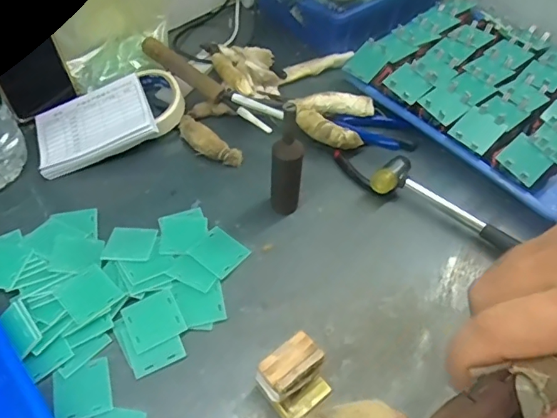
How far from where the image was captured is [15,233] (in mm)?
493

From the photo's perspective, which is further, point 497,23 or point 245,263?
point 497,23

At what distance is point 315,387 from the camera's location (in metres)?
0.41

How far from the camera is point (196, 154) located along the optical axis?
56.3cm

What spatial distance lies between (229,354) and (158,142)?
10.77 inches

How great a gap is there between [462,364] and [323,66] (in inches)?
19.98

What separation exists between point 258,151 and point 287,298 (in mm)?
184

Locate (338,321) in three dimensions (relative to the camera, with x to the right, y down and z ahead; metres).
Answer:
(0.055, 0.104, 0.456)

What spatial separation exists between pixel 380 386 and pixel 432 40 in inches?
17.10

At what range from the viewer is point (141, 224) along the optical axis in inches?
20.10

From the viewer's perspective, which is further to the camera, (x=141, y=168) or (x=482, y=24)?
(x=482, y=24)

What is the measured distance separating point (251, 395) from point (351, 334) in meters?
0.10

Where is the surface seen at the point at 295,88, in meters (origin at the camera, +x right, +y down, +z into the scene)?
(0.025, -0.172, 0.703)

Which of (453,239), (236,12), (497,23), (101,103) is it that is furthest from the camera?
(236,12)

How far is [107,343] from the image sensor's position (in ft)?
1.42

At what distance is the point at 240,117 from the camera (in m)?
0.58

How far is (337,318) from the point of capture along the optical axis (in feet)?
1.50

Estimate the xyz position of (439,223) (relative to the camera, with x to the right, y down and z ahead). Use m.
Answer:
(0.175, 0.015, 0.533)

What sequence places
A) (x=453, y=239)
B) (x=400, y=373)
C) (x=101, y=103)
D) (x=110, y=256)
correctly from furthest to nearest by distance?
1. (x=101, y=103)
2. (x=453, y=239)
3. (x=110, y=256)
4. (x=400, y=373)

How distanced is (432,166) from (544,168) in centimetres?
11.6

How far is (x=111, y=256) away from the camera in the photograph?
18.66 inches

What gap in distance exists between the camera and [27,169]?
0.54 m
